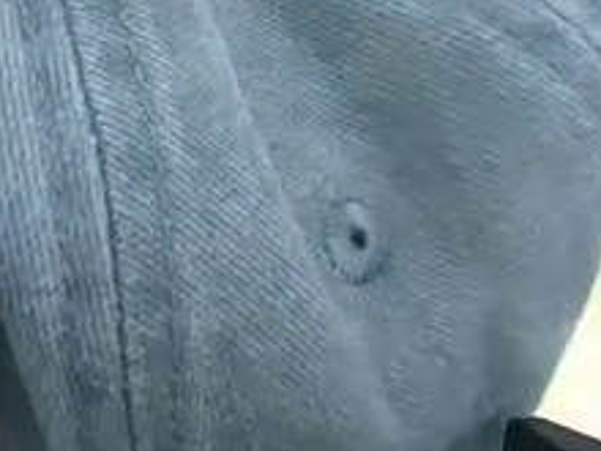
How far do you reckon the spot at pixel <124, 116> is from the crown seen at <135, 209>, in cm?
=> Looks like 0.9 centimetres.
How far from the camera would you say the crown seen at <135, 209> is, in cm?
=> I'd say 8.4 centimetres.
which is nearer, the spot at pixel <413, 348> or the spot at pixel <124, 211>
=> Looks like the spot at pixel <124, 211>.
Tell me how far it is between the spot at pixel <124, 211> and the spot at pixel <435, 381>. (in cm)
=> Estimated: 4.5 centimetres.
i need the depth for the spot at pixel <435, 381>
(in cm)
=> Roughly 10.8 centimetres.
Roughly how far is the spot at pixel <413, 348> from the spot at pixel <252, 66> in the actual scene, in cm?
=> Approximately 3.7 centimetres.
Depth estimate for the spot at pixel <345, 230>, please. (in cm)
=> Close to 10.0 centimetres.
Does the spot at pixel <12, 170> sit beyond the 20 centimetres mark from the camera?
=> no
